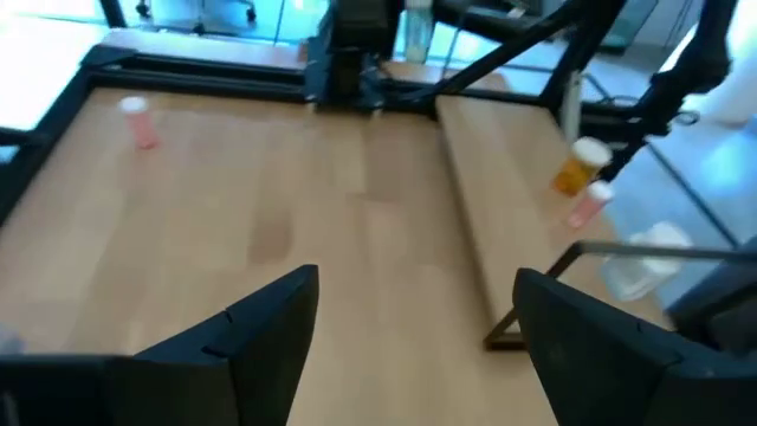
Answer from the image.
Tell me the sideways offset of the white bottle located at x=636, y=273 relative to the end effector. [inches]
9.7 inches to the right, approximately.
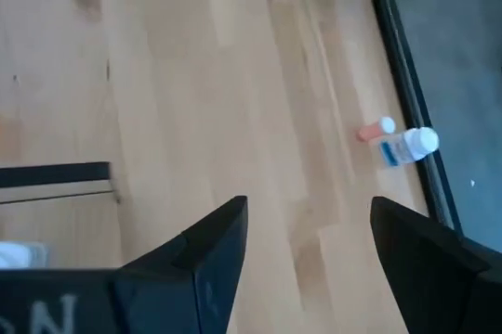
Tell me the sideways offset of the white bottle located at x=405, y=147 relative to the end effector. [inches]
7.5 inches to the right, approximately.
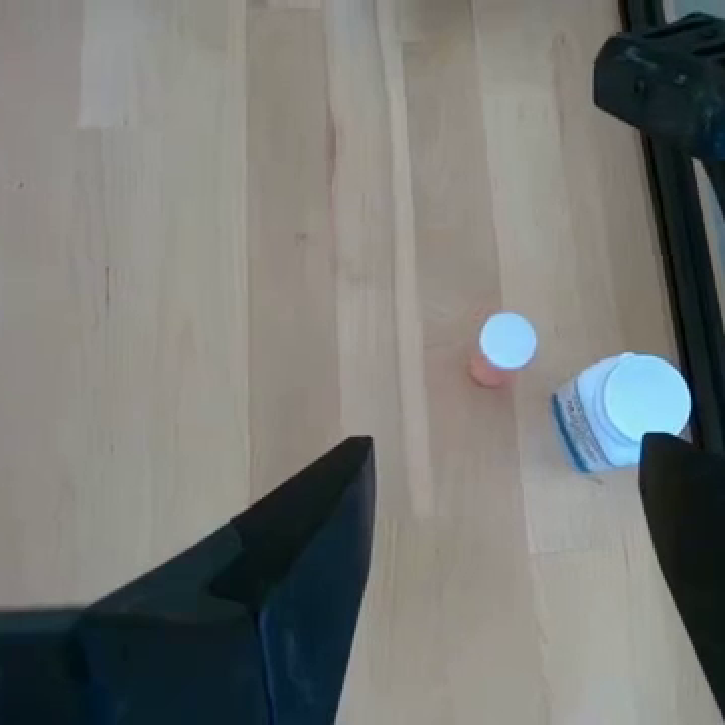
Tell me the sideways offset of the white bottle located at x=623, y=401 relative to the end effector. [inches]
2.4 inches to the right, approximately.
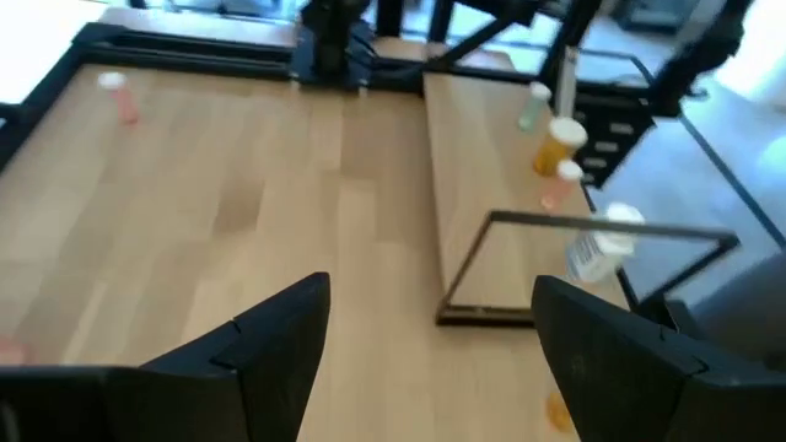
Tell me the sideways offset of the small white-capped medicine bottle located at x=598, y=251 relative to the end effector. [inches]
7.3 inches to the right, approximately.
